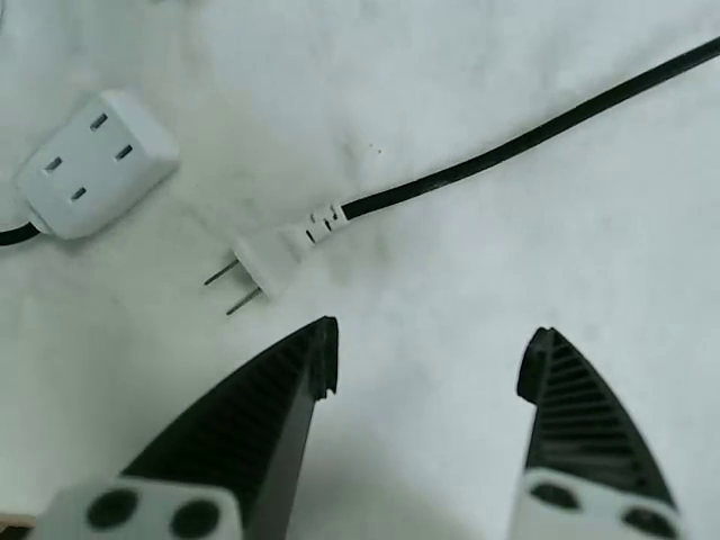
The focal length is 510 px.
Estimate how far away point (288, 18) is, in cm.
16.6
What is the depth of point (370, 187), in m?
0.171
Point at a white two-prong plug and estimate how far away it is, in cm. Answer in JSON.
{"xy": [271, 255], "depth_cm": 17.9}
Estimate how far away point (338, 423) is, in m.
0.194
